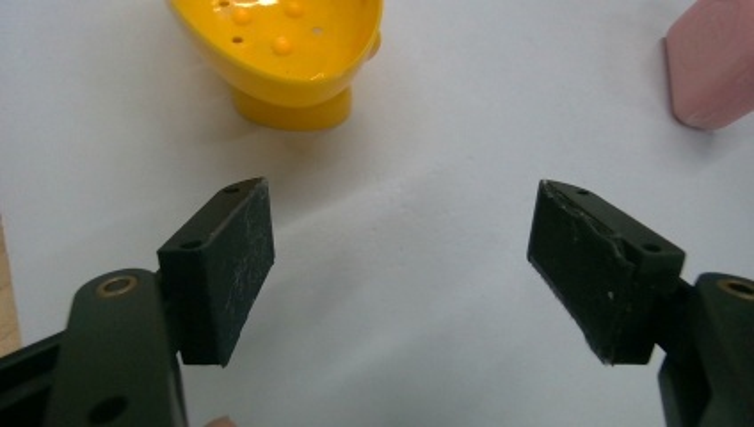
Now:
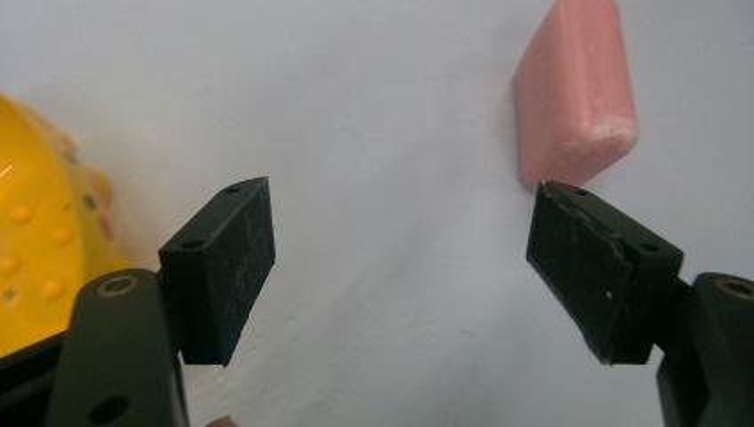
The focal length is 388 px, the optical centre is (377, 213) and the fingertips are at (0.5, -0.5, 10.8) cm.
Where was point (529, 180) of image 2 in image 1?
[683, 113]
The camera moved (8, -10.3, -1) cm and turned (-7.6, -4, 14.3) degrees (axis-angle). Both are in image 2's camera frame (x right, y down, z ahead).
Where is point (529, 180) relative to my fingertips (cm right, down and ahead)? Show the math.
Same point in image 1: (683, 113)
Lens distortion: small
Without the rotation = (683, 113) rotated by (7.6, 4, -14.3) degrees = (704, -39)
Shift in y = -39 - 180 = -219 px
Pixels from centre = -39 - 213 = -252 px
Depth = (focal length · move down - pixels from centre · move ahead) / shift = (388 · (-10.3) - (-252) · (-1)) / (-219) = (-3996.4 - 252) / (-219) = -4248.4 / (-219) = 19.4 cm
Right of the camera = (x - centre x) · depth / focal length = (529 - 377) · 19.4 / 388 = 7.6 cm
Down from the camera = (y - centre y) · depth / focal length = (180 - 213) · 19.4 / 388 = -1.6 cm
Offset = (right, down, depth) - fingertips = (7.6, -1.6, 19.4) - (0.5, -0.5, 10.8) = (7.1, -1.1, 8.6) cm
Between the fingers? no
